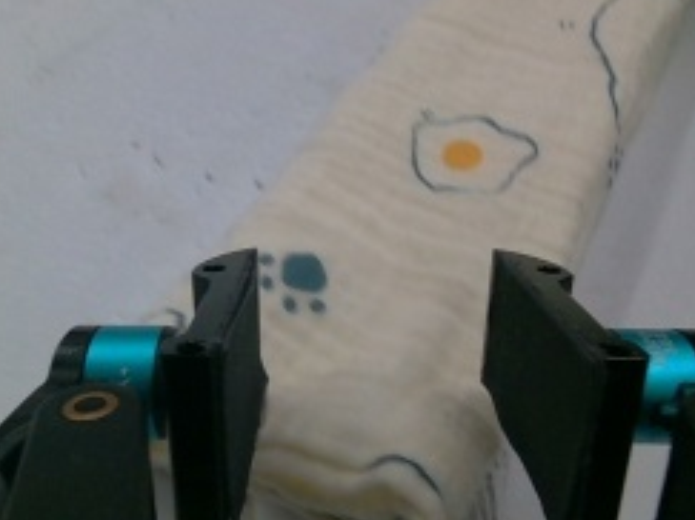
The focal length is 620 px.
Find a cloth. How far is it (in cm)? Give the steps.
Position in the image: (459, 164)
Opposite edges: (312, 141), (580, 257)
Size in pixels = sqrt((580 - 312)**2 + (257 - 141)**2) = 292 px
Real size ~ 7.2 cm
Distance = focal length * real size / size in pixels = 620 * 7.2 / 292 = 15.3 cm
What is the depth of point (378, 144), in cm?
16.2
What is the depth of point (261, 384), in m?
0.097
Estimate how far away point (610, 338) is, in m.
0.075
